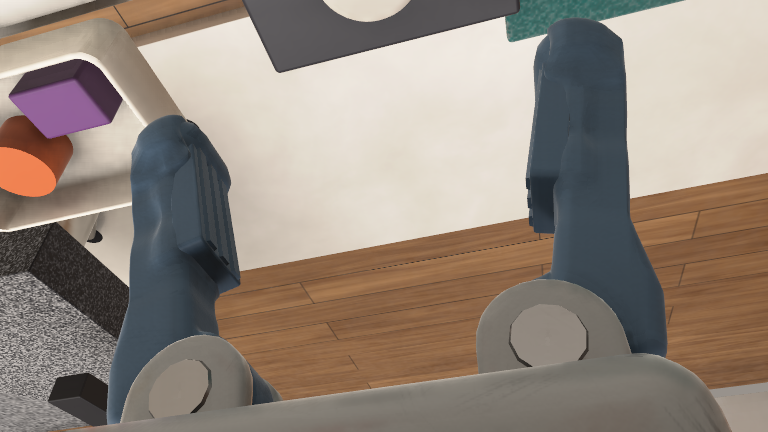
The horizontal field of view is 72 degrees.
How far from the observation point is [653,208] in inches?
58.28

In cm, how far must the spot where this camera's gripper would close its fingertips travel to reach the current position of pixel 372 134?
108.1

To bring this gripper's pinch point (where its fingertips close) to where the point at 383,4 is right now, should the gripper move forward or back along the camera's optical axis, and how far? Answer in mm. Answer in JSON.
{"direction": "forward", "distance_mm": 54}

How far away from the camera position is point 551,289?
0.069 m

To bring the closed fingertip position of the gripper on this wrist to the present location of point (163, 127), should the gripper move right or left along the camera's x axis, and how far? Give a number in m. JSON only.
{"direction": "left", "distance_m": 0.043}

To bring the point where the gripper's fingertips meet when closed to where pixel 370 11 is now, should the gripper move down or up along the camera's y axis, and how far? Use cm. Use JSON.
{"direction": "up", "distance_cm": 4.3}

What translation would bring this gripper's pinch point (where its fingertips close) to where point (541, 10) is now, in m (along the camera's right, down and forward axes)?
(0.077, -0.071, 0.127)

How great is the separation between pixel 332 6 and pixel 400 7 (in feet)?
0.074

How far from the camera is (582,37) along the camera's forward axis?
9.7cm

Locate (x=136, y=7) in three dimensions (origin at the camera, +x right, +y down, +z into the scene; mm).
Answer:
(-470, -396, 1007)

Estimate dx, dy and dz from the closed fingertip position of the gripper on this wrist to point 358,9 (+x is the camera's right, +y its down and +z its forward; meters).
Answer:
(-0.005, -0.044, 0.055)

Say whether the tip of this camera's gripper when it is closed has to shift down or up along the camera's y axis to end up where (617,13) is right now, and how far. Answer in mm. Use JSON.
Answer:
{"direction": "up", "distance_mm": 71}

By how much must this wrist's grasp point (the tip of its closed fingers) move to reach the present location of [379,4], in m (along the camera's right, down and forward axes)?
(0.002, -0.045, 0.054)

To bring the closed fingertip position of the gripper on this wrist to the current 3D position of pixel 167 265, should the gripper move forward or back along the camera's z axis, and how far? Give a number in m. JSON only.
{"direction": "back", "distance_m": 0.028}

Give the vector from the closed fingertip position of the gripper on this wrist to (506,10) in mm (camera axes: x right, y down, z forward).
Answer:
(50, -53, 80)

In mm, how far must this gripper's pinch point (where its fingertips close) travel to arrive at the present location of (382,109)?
1039

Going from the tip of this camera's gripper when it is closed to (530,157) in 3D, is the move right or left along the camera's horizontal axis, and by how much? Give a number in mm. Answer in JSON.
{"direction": "right", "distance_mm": 28}

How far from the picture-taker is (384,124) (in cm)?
117.0
